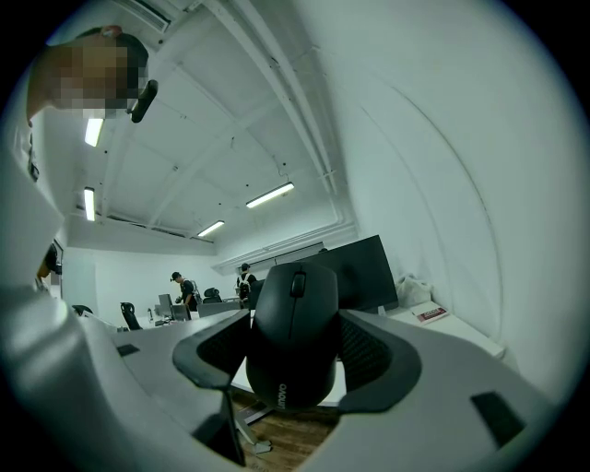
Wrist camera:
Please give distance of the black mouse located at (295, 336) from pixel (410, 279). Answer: 0.94 metres
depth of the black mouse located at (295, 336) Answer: 0.08 metres
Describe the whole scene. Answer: A wide, round fisheye view shows a bright office-like room with white walls and long ceiling lights. A gripper is in the foreground, with a dark monitor and a white desk just beyond it. A few people and more desks can be seen in the background.
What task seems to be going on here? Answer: Picking up or moving a computer mouse
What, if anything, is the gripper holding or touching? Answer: The gripper is holding a black computer mouse between its two dark jaws.
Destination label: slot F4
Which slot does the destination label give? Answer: The label gives slot F4.
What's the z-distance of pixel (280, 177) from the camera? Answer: 3.07 metres
